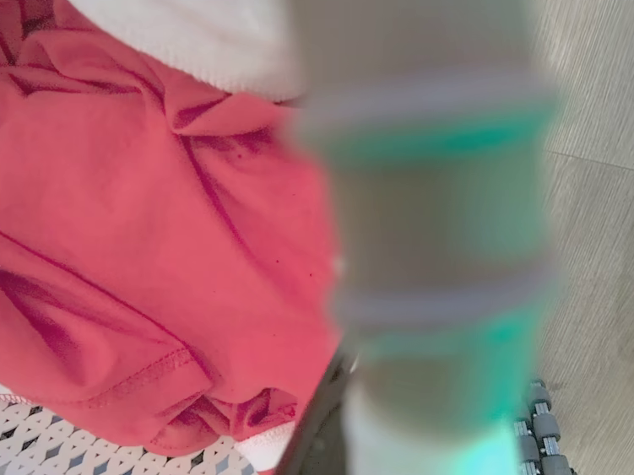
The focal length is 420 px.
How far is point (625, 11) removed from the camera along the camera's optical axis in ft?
1.00

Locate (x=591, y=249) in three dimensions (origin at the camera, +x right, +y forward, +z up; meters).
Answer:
(0.257, 0.353, -0.011)

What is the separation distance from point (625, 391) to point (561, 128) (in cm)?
28.1

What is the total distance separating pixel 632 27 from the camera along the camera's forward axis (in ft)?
1.00

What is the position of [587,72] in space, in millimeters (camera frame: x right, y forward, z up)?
(231, 325, 143)

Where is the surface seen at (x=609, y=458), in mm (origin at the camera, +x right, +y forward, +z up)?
(322, 404, -247)

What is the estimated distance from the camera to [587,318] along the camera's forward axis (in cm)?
37.0

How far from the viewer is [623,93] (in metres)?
0.32

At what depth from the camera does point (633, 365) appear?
14.44 inches

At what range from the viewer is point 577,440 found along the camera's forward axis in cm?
41.1

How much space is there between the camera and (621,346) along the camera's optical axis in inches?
14.39

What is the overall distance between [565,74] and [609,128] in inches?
2.42

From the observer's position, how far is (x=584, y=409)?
1.304ft

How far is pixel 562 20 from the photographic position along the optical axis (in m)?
0.32
